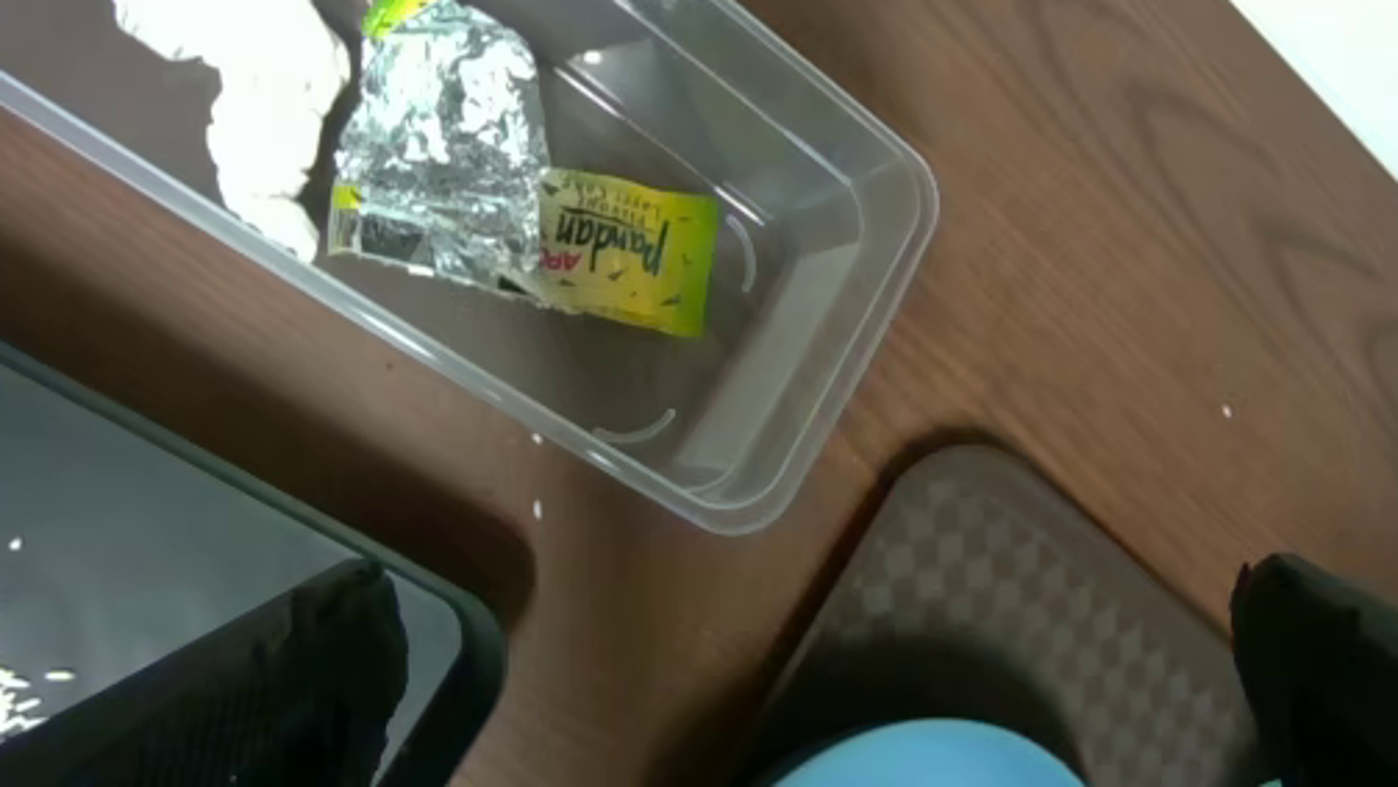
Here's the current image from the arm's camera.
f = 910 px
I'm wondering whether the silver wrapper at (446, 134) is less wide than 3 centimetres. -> no
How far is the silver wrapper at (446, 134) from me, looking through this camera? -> It's 29.0 centimetres away.
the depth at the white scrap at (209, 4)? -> The white scrap at (209, 4) sits about 26.2 centimetres away.
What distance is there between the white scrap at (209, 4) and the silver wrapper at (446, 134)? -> Straight line: 7.3 centimetres.
